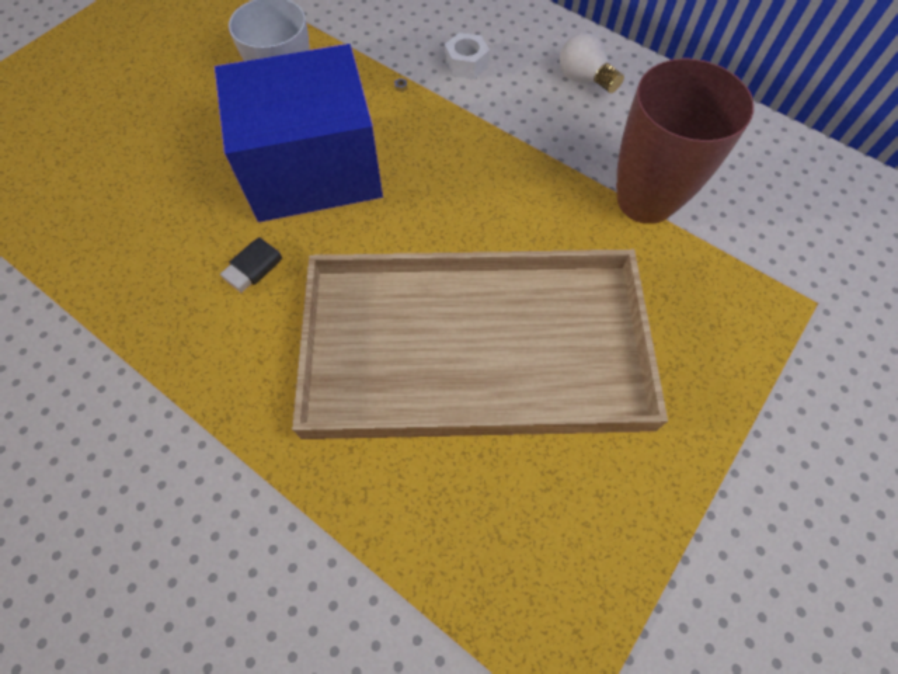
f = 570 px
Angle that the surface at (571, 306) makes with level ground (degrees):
0
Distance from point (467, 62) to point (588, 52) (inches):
3.7
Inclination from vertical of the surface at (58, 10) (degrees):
90
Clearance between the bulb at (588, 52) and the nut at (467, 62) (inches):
2.2
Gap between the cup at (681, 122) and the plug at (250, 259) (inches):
9.2
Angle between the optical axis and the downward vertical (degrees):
26
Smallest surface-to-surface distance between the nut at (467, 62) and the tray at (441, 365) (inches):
7.3
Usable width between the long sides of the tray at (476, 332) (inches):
4.3
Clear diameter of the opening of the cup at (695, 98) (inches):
2.6
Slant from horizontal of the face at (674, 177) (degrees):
86
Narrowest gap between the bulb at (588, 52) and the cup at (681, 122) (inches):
2.8
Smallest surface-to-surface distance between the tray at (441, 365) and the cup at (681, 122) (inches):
1.3
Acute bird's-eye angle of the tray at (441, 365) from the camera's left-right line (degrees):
1
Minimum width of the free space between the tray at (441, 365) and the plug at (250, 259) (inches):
1.0
